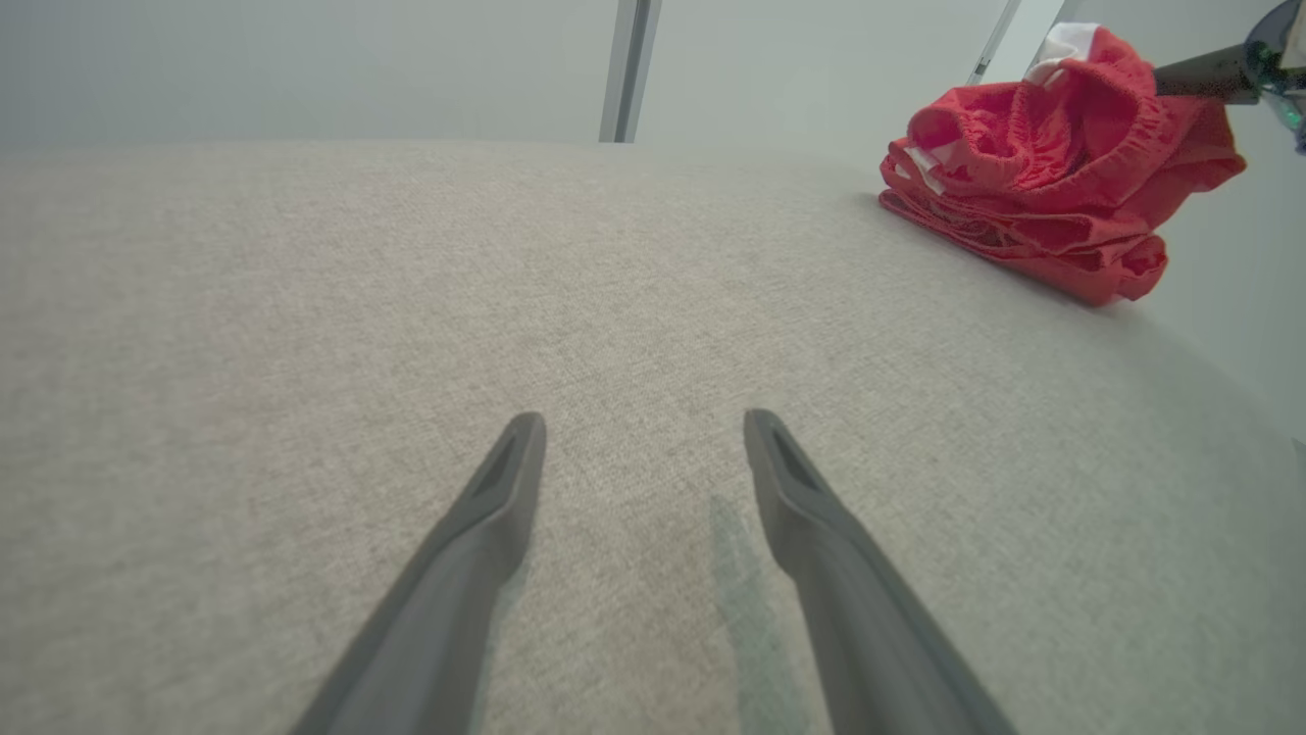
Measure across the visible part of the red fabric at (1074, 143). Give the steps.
Real size ~ 13.9 cm
Edge pixels: (998, 263), (1133, 52)
Size in pixels = sqrt((1133 - 998)**2 + (263 - 52)**2) = 250 px
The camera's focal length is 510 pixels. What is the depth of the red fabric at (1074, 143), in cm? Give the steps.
Depth = focal length * real size / size in pixels = 510 * 13.9 / 250 = 28.4 cm
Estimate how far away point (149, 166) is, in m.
0.19
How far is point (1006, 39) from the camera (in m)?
1.01
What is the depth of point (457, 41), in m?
0.50
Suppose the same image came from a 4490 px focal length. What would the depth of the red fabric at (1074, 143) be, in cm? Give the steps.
Depth = focal length * real size / size in pixels = 4490 * 13.9 / 250 = 249.6 cm
